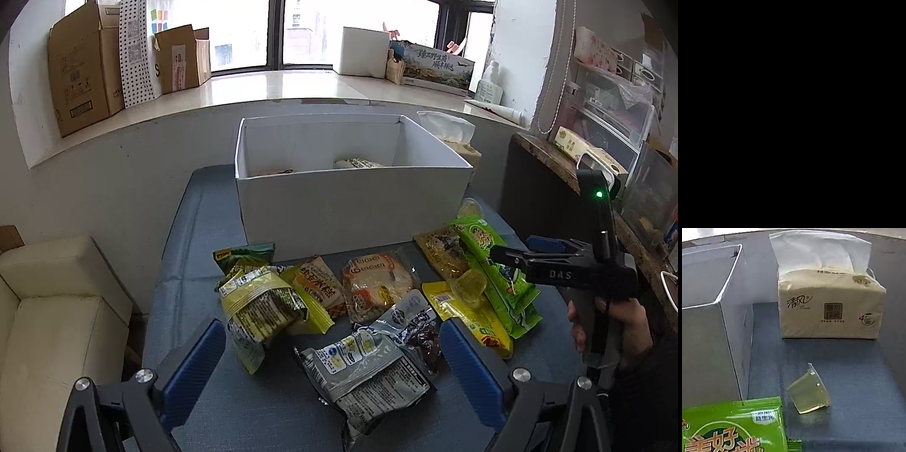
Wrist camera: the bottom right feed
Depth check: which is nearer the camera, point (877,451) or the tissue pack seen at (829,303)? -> Point (877,451)
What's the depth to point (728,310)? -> 18.3 centimetres
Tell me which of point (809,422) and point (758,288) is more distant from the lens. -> Point (758,288)
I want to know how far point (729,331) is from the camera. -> 17.8 centimetres
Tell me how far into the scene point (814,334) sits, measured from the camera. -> 33.9 centimetres
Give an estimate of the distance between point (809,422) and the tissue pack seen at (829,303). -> 15.4 centimetres
